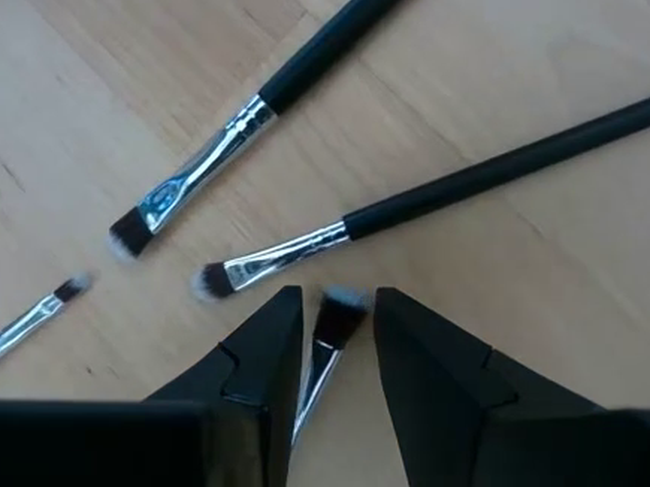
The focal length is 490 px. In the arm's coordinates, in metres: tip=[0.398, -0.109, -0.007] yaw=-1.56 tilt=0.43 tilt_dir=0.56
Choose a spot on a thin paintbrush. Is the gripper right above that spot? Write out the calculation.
Thin paintbrush: pixel (226, 277)
Spot straight below the gripper: (338, 306)
Offset right in the picture ≈ -0.027 m
Offset up in the picture ≈ 0.006 m
Picture right, in the arm's axes = (cos(yaw), sin(yaw)) = (cos(-1.56), sin(-1.56)) = (0.011, -1.000)
Picture up, in the arm's axes = (-sin(yaw), cos(yaw)) = (1.000, 0.011)
Move = offset right * picture right + offset up * picture up = -0.027 * (0.011, -1.000) + 0.006 * (1.000, 0.011) = (0.006, 0.027) m
New position = tip + move = (0.398, -0.109) + (0.006, 0.027) = (0.404, -0.082) m
Distance to move = sqrt(0.006^2 + 0.027^2) = 0.028 m
Lined up (within 0.02 m)? 0.028 >= 0.02, so no
